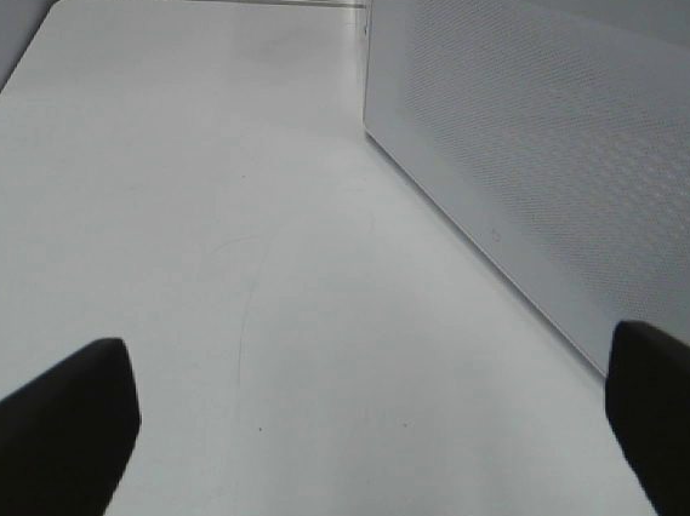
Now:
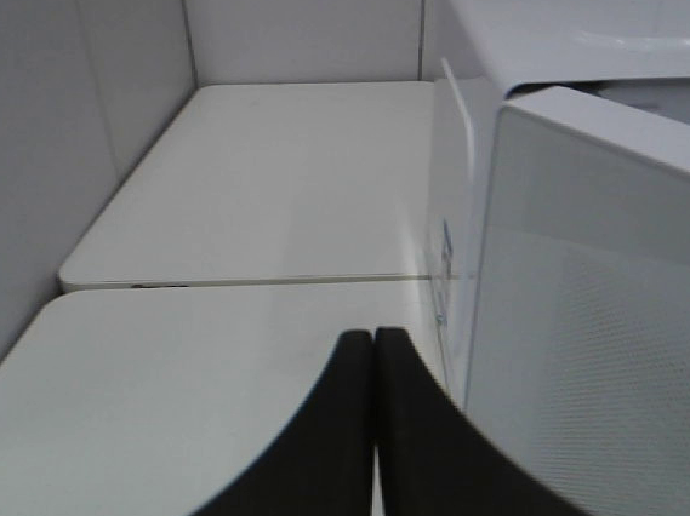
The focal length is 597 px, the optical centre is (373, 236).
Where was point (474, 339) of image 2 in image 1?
[375, 10]
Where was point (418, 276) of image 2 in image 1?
[355, 5]
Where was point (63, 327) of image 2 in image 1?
[71, 21]
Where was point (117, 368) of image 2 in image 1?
[120, 51]
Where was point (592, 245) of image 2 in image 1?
out of view
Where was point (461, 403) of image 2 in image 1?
[367, 63]
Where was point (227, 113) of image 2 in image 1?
out of view
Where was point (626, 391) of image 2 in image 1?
[447, 22]
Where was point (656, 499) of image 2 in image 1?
[456, 85]
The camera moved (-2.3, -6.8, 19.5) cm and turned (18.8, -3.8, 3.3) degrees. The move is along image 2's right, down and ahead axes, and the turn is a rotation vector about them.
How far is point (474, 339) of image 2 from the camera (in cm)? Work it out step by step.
Match in image 1: (375, 10)
Lens distortion: small
Corrected for the turn = (375, 10) rotated by (-18.8, 3.8, -3.3) degrees = (407, 215)
Shift in y = 215 - 339 = -124 px
Pixels from centre = 215 - 236 = -21 px
Depth = (focal length * move down - pixels from centre * move ahead) / shift = (597 * (-6.8) - (-21) * 19.5) / (-124) = (-4059.6 - (-409.5)) / (-124) = -3650.1 / (-124) = 29.4 cm
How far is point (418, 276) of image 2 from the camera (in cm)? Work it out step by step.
Match in image 1: (355, 5)
Lens distortion: small
Corrected for the turn = (355, 5) rotated by (-18.8, 3.8, -3.3) degrees = (388, 212)
Shift in y = 212 - 276 = -64 px
Pixels from centre = 212 - 236 = -24 px
Depth = (focal length * move down - pixels from centre * move ahead) / shift = (597 * (-6.8) - (-24) * 19.5) / (-64) = (-4059.6 - (-468)) / (-64) = -3591.6 / (-64) = 56.1 cm
